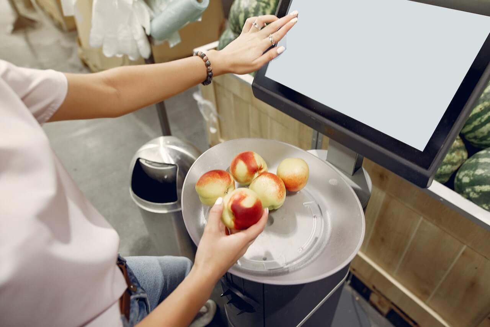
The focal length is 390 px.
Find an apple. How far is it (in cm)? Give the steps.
Location: (241, 209)
Endpoints: (226, 226), (255, 193)
Apparent size = √((255 - 226)² + (226 - 193)²) = 44 px
Physical size ≈ 7.3 cm
Distance from the camera = focal length · physical size / apparent size = 390 · 7.3 / 44 = 64.7 cm
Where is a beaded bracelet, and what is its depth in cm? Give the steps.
Location: (207, 66)
Endpoints: (201, 51), (211, 83)
Apparent size = √((211 - 201)² + (83 - 51)²) = 34 px
Physical size ≈ 6.8 cm
Distance from the camera = focal length · physical size / apparent size = 390 · 6.8 / 34 = 78.0 cm
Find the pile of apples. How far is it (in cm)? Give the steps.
Location: (256, 190)
Endpoints: (200, 200), (309, 171)
Apparent size = √((309 - 200)² + (200 - 171)²) = 113 px
Physical size ≈ 20.4 cm
Distance from the camera = focal length · physical size / apparent size = 390 · 20.4 / 113 = 70.4 cm
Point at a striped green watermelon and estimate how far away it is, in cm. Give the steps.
Location: (451, 160)
Endpoints: (439, 182), (462, 141)
Apparent size = √((462 - 439)² + (182 - 141)²) = 47 px
Physical size ≈ 10.9 cm
Distance from the camera = focal length · physical size / apparent size = 390 · 10.9 / 47 = 90.4 cm
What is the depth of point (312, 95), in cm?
70.2
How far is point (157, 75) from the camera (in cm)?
76.4
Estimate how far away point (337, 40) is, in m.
0.665
